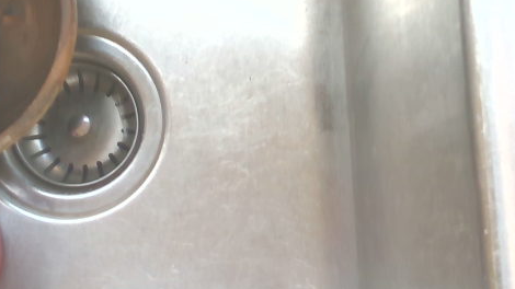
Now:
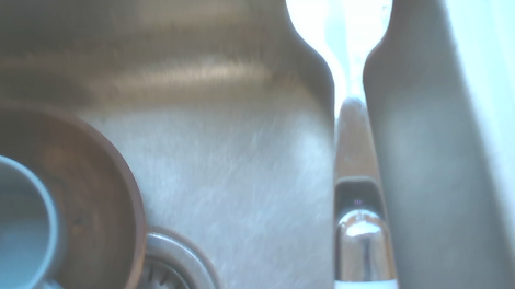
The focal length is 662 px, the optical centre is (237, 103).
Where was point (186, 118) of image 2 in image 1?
out of view
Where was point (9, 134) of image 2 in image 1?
out of view
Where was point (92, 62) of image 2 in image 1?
out of view
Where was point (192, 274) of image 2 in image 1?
[135, 81]
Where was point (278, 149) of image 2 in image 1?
out of view
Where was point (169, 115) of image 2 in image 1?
out of view
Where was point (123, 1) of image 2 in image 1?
out of view
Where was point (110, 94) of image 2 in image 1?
out of view
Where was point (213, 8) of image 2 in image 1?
out of view
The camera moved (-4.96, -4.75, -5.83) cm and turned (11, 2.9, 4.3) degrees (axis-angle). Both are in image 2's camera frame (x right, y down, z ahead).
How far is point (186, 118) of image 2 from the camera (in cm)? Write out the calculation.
Match in image 1: out of view, so can't triangulate
Estimated depth ~ 48.1 cm
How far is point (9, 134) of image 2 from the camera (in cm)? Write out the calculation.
Match in image 1: out of view, so can't triangulate
Estimated depth ~ 44.6 cm
